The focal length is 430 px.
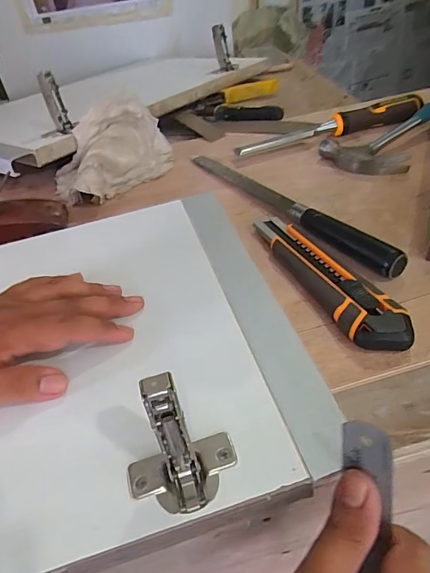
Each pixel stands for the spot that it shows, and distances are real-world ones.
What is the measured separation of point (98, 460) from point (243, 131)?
51.7 centimetres

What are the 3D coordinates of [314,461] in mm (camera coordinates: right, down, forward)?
(56, 98, 241)

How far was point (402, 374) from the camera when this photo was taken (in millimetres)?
310

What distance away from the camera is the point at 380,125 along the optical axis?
1.919ft

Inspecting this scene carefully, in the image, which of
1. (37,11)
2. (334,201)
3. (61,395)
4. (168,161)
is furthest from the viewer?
(37,11)

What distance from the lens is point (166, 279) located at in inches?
14.50

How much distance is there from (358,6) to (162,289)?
2.36m

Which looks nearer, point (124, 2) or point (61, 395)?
point (61, 395)

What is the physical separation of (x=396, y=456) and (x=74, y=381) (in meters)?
0.22

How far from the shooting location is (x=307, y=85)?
0.80 meters

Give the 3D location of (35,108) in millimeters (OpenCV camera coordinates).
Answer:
(-319, -317, 768)

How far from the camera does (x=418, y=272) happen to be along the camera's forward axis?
37.3cm

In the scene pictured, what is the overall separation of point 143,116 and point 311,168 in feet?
0.78

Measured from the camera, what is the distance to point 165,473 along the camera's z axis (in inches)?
9.63

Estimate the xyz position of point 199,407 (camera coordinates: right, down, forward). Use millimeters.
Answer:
(-10, 78, 278)

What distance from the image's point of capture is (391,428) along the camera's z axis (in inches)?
11.08

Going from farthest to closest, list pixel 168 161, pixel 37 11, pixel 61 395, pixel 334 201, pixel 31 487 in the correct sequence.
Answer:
pixel 37 11, pixel 168 161, pixel 334 201, pixel 61 395, pixel 31 487

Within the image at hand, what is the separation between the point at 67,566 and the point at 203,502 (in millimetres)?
74

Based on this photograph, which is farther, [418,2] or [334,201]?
[418,2]

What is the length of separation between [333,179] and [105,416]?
373mm

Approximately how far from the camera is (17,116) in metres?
0.77

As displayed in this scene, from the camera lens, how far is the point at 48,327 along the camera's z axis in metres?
0.30
